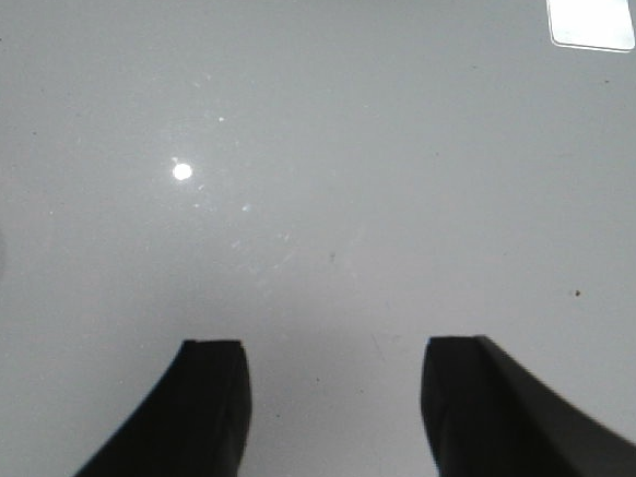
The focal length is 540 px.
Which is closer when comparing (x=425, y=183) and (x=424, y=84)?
(x=425, y=183)

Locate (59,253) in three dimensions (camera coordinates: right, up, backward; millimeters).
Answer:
(-156, -9, -329)

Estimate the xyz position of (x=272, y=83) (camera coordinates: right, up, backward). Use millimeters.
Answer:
(-33, 112, -388)

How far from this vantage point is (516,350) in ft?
1.028

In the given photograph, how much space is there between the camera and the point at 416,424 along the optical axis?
0.964 ft

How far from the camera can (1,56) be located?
0.390 meters

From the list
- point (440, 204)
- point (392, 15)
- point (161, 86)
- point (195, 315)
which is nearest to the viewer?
point (195, 315)

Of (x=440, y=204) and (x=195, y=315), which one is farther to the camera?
(x=440, y=204)

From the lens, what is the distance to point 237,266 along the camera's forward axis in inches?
12.94

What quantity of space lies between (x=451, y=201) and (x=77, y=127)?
256 mm

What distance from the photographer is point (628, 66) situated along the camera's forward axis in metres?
0.407

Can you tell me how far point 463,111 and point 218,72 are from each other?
0.587 feet

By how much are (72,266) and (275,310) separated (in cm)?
12.5

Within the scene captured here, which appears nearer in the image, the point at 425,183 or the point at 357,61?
the point at 425,183

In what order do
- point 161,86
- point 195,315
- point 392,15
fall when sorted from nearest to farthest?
1. point 195,315
2. point 161,86
3. point 392,15

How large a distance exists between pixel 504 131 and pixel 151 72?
10.01 inches

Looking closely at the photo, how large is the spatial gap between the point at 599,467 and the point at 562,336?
27.0 cm

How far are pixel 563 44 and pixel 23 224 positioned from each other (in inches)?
15.88

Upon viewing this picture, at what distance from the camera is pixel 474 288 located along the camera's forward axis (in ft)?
1.076

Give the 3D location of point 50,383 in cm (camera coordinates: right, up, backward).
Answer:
(-14.5, -7.9, -29.8)

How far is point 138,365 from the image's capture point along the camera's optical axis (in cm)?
30.3

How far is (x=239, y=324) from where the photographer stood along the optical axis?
0.314 m

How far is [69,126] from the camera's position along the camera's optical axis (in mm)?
367
